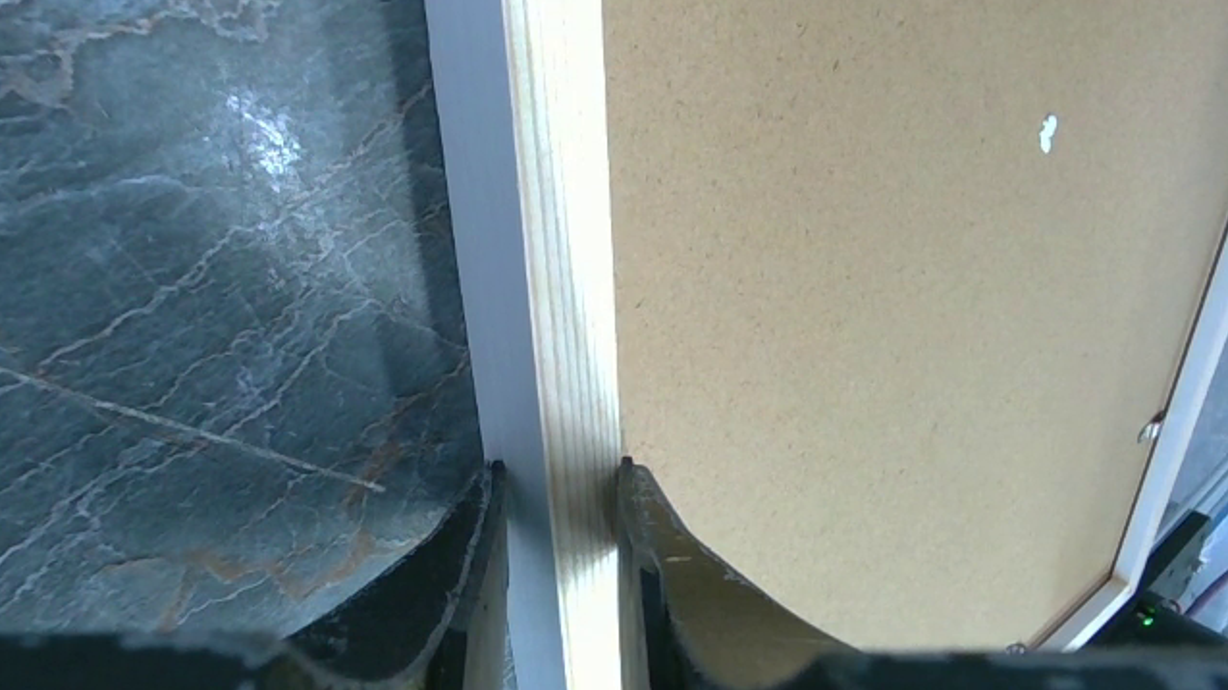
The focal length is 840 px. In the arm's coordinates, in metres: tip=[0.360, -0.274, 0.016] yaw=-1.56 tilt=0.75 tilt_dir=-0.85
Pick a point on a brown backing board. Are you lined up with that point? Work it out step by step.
Brown backing board: at (910, 288)
Spot straight below the gripper: (539, 462)
Offset right in the picture: about 0.108 m
Offset up in the picture: about 0.014 m
Picture right, in the arm's axes = (cos(yaw), sin(yaw)) = (cos(-1.56), sin(-1.56)) = (0.011, -1.000)
Picture up, in the arm's axes = (-sin(yaw), cos(yaw)) = (1.000, 0.011)
Move = offset right * picture right + offset up * picture up = 0.108 * (0.011, -1.000) + 0.014 * (1.000, 0.011) = (0.015, -0.108) m
Target = tip + move = (0.360, -0.274) + (0.015, -0.108) = (0.375, -0.382) m
Length of the move = sqrt(0.015^2 + (-0.108)^2) = 0.109 m
Lined up (within 0.02 m)? 0.109 >= 0.02, so no
